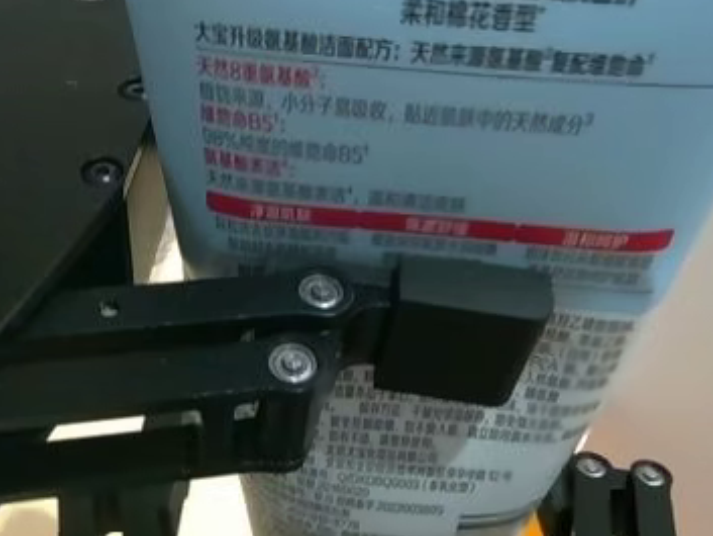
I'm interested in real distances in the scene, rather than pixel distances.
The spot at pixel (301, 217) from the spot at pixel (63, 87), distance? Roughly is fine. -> about 4 centimeters
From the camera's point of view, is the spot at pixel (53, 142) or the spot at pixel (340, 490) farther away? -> the spot at pixel (340, 490)
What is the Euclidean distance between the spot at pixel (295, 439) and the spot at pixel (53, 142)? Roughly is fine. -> about 4 centimeters
